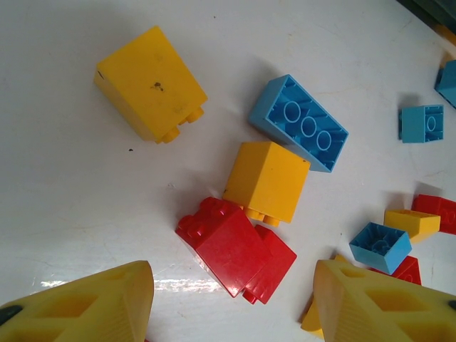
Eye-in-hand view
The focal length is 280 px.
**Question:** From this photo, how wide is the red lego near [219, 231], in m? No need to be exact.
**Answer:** About 0.03m

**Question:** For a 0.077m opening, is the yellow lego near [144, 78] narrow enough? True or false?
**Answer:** True

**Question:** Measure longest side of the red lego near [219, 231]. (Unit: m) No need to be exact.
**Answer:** About 0.05m

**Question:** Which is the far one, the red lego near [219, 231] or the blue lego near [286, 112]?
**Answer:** The blue lego

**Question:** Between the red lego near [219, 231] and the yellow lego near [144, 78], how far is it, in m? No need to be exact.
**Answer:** About 0.08m

